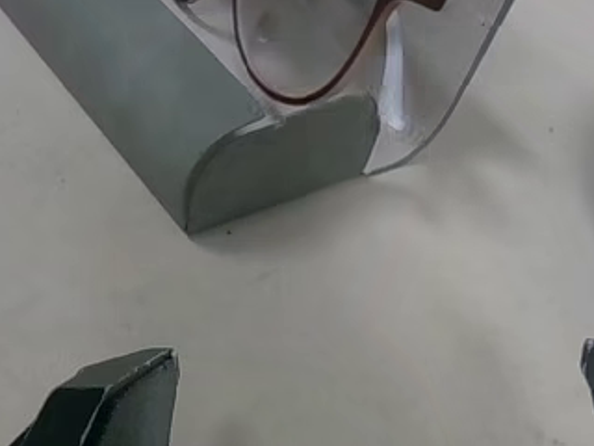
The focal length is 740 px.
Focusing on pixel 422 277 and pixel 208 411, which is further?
pixel 422 277

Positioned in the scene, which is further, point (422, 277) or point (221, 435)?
point (422, 277)

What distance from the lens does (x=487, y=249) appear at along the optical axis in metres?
0.186

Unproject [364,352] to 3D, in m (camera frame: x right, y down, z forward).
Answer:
(0.014, 0.027, 0.152)

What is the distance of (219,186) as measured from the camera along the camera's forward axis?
15.5cm

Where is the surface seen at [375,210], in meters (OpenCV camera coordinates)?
(0.020, -0.003, 0.185)

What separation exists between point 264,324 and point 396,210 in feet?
0.178

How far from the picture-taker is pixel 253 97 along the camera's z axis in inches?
6.08

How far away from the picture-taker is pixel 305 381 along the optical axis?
0.143 m

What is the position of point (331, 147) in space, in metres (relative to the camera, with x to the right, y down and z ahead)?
(0.008, -0.017, 0.172)

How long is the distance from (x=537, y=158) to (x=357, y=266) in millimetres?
83

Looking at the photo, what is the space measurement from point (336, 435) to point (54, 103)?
0.349ft

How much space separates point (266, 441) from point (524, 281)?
0.084 m

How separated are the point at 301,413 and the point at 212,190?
0.050m

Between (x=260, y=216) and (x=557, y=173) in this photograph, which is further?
(x=557, y=173)

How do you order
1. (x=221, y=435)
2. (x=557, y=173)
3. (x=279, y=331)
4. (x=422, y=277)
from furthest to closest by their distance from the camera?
1. (x=557, y=173)
2. (x=422, y=277)
3. (x=279, y=331)
4. (x=221, y=435)

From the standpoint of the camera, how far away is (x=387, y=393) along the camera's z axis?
14.6cm

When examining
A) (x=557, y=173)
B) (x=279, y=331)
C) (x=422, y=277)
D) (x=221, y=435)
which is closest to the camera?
(x=221, y=435)

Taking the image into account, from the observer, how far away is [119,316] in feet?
0.467

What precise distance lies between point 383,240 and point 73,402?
0.114 metres

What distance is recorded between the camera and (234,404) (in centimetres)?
13.5

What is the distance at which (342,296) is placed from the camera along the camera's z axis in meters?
0.162

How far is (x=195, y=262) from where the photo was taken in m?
0.157
